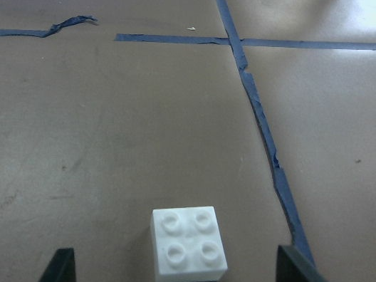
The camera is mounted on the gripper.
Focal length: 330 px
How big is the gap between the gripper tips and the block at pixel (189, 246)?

Roughly 1.2 cm.

